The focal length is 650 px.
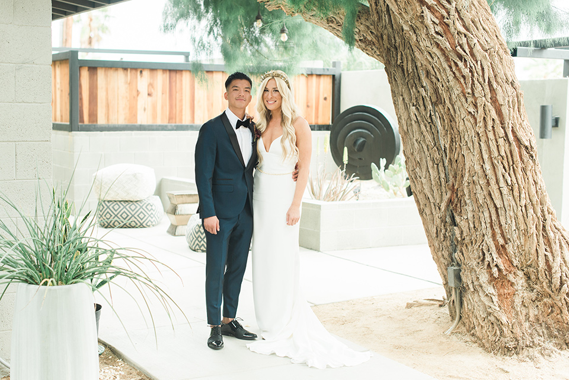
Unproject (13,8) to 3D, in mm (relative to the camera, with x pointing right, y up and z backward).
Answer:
(-1460, 975, -3486)

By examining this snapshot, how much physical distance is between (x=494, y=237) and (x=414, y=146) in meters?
0.79

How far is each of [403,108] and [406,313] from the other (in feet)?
5.03

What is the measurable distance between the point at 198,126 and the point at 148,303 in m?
5.67

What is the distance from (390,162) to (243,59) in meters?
3.57

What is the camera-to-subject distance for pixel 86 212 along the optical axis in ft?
30.7

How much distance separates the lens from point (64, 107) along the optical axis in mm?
9727

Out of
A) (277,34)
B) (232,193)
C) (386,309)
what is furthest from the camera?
(277,34)

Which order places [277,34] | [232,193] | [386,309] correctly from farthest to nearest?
[277,34] → [386,309] → [232,193]

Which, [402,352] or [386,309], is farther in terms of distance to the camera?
[386,309]

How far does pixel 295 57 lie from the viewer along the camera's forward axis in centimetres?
723

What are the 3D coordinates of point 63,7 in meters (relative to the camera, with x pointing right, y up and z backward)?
(-2.60, 2.15, -7.62)

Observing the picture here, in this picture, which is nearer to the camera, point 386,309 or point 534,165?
point 534,165

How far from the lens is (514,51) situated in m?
6.19

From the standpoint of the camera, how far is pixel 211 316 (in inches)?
155

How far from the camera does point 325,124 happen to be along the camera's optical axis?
1165 centimetres

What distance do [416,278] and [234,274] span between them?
2522 mm

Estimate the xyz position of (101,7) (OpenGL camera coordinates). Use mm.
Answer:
(-1977, 1970, -7000)

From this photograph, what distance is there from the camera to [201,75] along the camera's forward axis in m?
7.21

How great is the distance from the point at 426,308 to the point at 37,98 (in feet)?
10.1

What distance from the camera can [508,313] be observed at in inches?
155

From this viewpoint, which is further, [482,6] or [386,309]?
[386,309]

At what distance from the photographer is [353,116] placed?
9.95 meters
